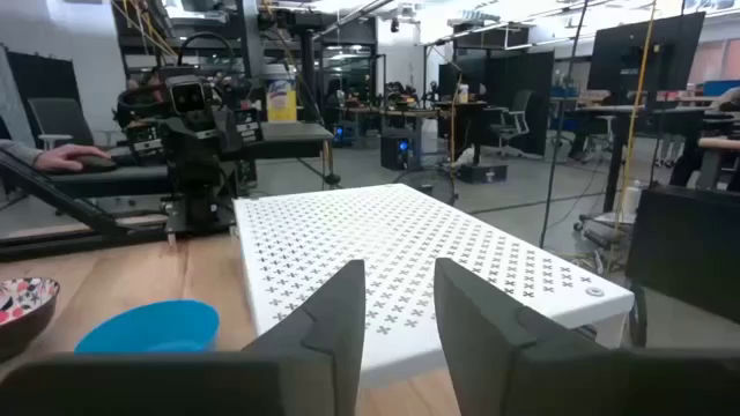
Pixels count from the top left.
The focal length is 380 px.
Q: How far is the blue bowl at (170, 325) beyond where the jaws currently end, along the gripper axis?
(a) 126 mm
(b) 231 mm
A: b
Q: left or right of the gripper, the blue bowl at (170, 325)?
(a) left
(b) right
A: a
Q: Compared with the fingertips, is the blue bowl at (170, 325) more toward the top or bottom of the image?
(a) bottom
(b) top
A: a
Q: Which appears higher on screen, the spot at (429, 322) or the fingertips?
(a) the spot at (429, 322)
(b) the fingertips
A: b
